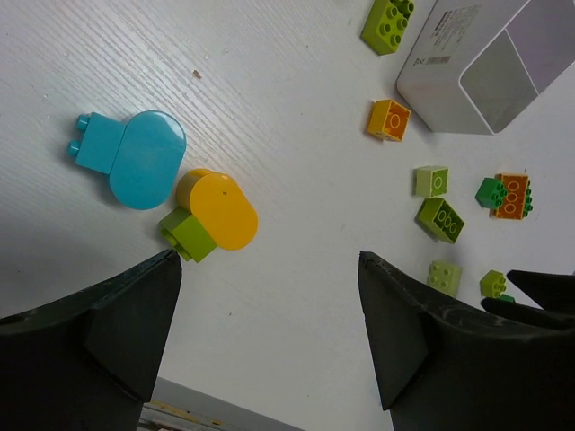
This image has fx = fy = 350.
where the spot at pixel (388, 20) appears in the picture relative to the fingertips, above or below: above
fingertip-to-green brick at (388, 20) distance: 27.4 cm
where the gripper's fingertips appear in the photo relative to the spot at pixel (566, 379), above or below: above
